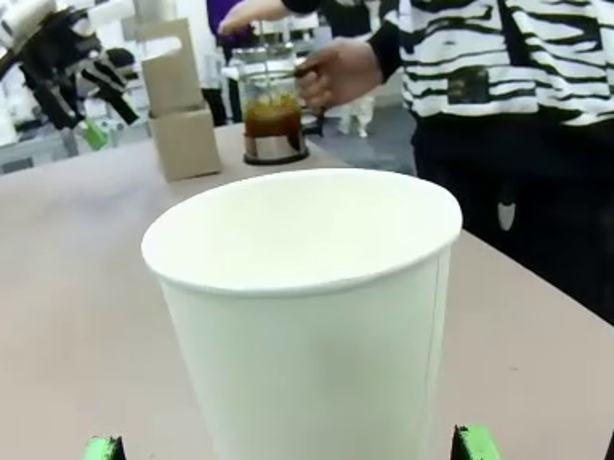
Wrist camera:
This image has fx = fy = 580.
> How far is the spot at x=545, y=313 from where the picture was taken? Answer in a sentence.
Looking through the camera, the spot at x=545, y=313 is about 40.3 cm away.
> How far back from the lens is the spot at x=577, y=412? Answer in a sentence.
Looking through the camera, the spot at x=577, y=412 is about 30.1 cm away.
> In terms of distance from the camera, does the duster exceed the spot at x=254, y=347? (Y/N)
I don't see any duster in this image.
